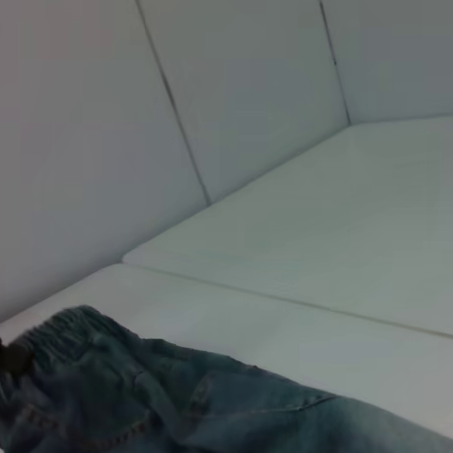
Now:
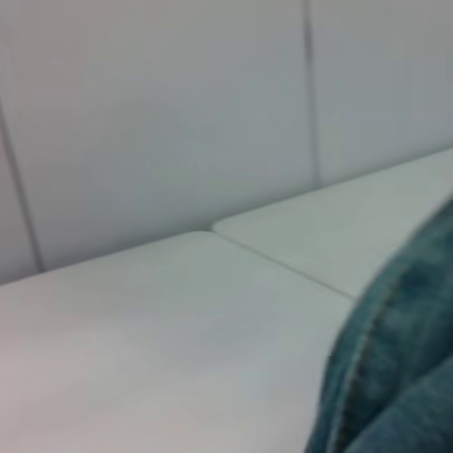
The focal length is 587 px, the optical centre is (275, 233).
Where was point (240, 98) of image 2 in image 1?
[120, 149]
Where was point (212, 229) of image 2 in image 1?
[122, 261]
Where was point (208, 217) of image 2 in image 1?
[120, 249]
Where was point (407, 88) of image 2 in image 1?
[264, 104]
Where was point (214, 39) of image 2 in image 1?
[84, 109]
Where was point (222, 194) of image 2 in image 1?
[126, 228]
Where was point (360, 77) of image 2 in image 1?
[219, 106]
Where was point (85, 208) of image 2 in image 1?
[12, 267]
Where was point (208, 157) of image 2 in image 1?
[106, 202]
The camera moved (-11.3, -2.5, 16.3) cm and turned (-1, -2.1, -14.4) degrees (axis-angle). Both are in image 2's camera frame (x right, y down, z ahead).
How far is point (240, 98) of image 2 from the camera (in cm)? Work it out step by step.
Match in image 1: (120, 149)
Lens distortion: small
Corrected for the turn = (120, 149) rotated by (1, 2.1, 14.4) degrees = (169, 106)
Shift in x = 169 − 240 = -71 px
Pixels from centre = 169 − 275 = -106 px
Depth = (focal length × move right − pixels from centre × move ahead) ÷ shift = (587 × (-11.3) − (-106) × 16.3) ÷ (-71) = (-6633.1 − (-1727.8)) ÷ (-71) = -4905.3 ÷ (-71) = 69.1 cm
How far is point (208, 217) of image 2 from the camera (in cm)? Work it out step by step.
Match in image 1: (120, 249)
Lens distortion: small
Corrected for the turn = (120, 249) rotated by (1, 2.1, 14.4) degrees = (145, 203)
Shift in x = 145 − 208 = -63 px
Pixels from centre = 145 − 275 = -130 px
Depth = (focal length × move right − pixels from centre × move ahead) ÷ shift = (587 × (-11.3) − (-130) × 16.3) ÷ (-63) = (-6633.1 − (-2119)) ÷ (-63) = -4514.1 ÷ (-63) = 71.7 cm
